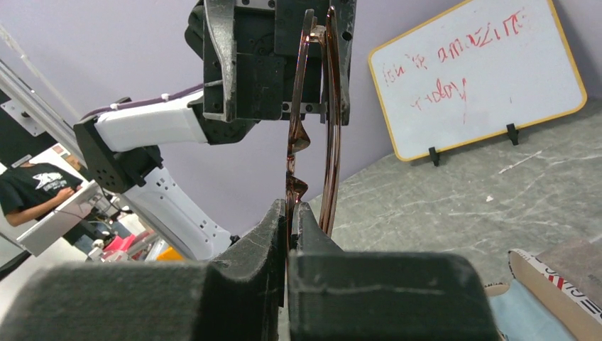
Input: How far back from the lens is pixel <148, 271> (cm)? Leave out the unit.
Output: 3.3
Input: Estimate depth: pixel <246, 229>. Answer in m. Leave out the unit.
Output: 0.939
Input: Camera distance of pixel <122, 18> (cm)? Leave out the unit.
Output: 70.2
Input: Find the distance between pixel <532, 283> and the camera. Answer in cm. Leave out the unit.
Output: 33.7
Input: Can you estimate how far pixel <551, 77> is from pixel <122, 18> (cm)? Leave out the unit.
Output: 89.8
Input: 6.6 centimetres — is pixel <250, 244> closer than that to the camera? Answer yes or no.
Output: No
